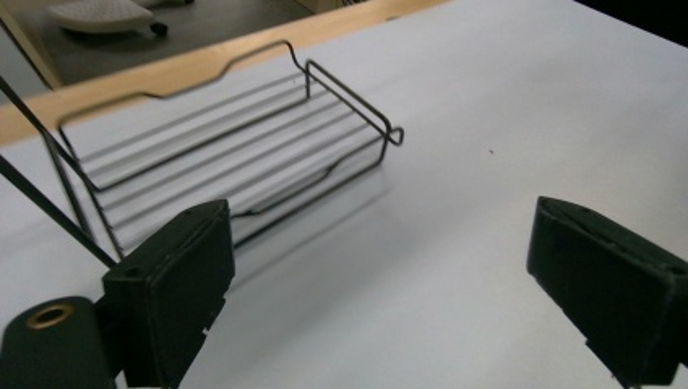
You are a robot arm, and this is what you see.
Of the rack at (236, 154) and the spot at (555, 349), the camera is farther from the rack at (236, 154).
Looking through the camera, the spot at (167, 34) is about 1.565 m away.
In this image, the depth of the spot at (129, 193) is roughly 0.266 m.
Measured from the camera, the farther of the spot at (445, 122) and the spot at (297, 47) is the spot at (297, 47).
Between the spot at (596, 271) and the spot at (140, 36), the nearer to the camera turns out to be the spot at (596, 271).
A straight line from the spot at (140, 36) to the spot at (167, 34) would be 0.115 m long.
